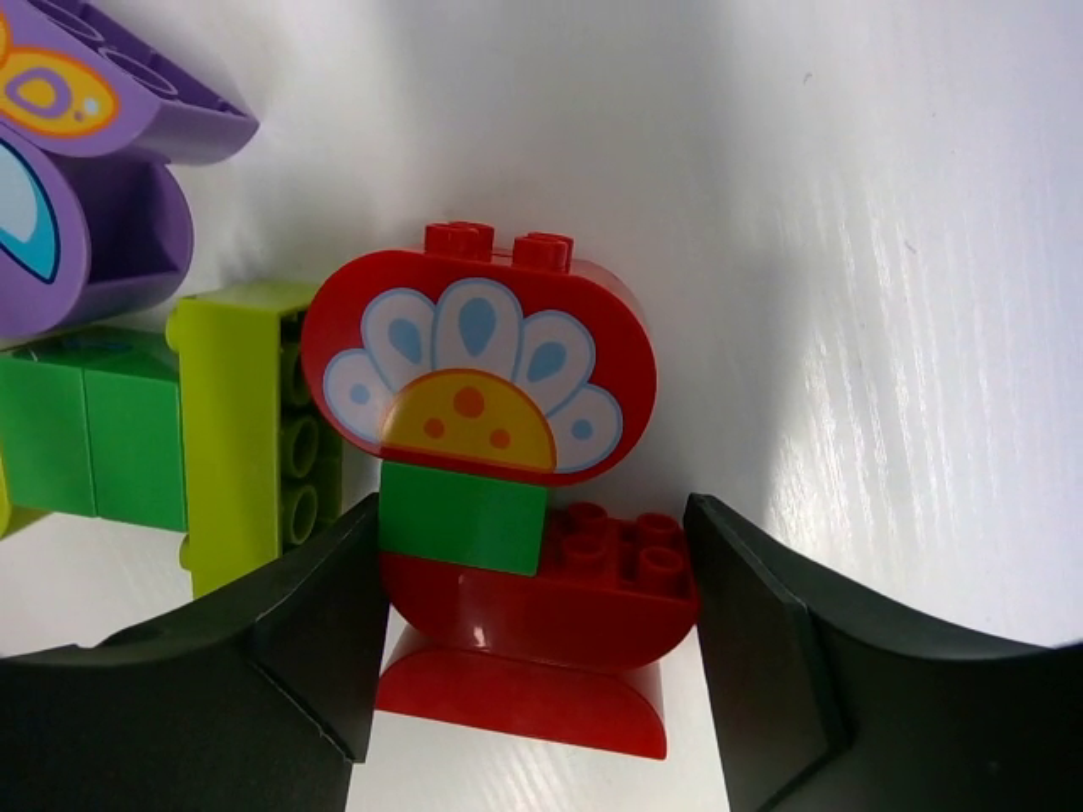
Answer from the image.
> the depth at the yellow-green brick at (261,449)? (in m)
Approximately 0.125 m.
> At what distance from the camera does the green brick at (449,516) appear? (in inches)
That's 4.9 in.
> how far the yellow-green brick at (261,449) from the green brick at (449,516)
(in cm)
The distance is about 3.8 cm.
